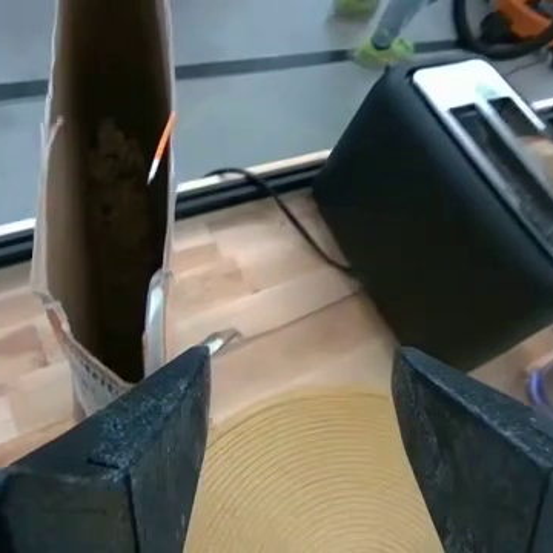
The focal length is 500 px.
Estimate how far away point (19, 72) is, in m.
1.704
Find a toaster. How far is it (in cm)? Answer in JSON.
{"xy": [484, 251], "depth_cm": 36.0}
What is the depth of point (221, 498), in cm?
37.6
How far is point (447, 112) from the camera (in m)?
0.382
